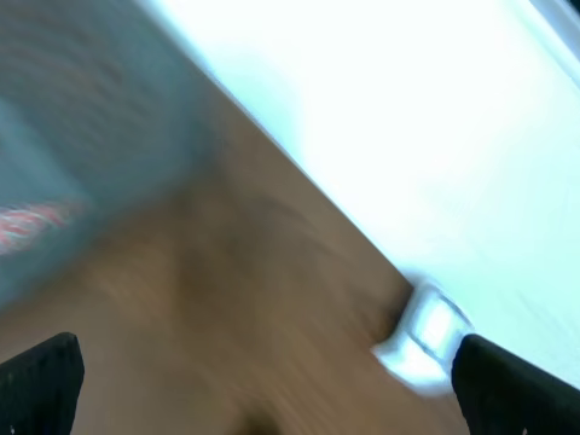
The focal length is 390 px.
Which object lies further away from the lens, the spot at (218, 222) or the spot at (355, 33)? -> The spot at (218, 222) is further away.
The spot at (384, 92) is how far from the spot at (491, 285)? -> The distance is about 32.8 cm.
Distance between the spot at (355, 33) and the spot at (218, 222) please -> Looks like 29.2 cm.
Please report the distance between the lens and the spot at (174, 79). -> It's 58.1 cm away.
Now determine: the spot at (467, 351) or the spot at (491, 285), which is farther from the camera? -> The spot at (491, 285) is further.
